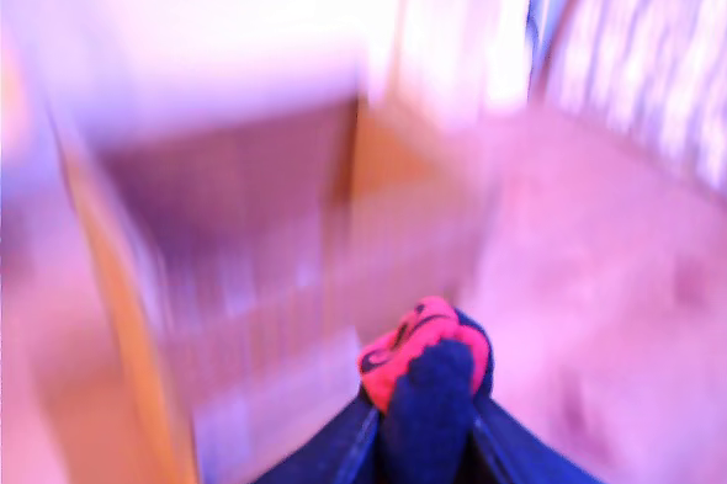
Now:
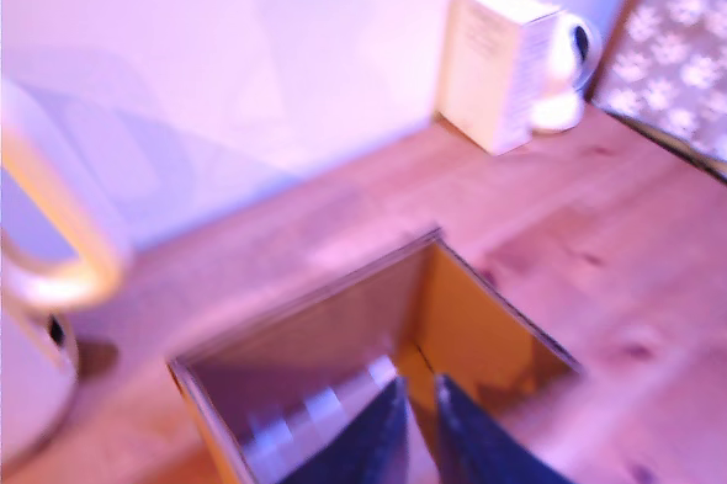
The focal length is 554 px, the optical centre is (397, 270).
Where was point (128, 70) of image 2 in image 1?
[110, 35]
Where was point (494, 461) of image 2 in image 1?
on the gripper
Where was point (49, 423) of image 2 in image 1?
out of view
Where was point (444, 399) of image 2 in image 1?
on the gripper
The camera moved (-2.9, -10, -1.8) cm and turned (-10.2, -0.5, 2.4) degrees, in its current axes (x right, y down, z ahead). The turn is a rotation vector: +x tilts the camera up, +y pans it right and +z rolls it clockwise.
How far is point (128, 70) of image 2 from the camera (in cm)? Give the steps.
In image 1: (110, 35)
Lens distortion: small
Without the rotation = (110, 35) rotated by (10.2, 0.5, -2.4) degrees = (76, -77)
Shift in y = -77 - 70 = -147 px
Pixels from centre = -77 - 270 = -347 px
Depth = (focal length * move down - pixels from centre * move ahead) / shift = (554 * (-10) - (-347) * (-1.8)) / (-147) = (-5540 - 624.6) / (-147) = -6164.6 / (-147) = 41.9 cm
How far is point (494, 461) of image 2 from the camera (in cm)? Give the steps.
In image 1: it moves with the camera, so can't triangulate
Depth by eye ~ 8.8 cm
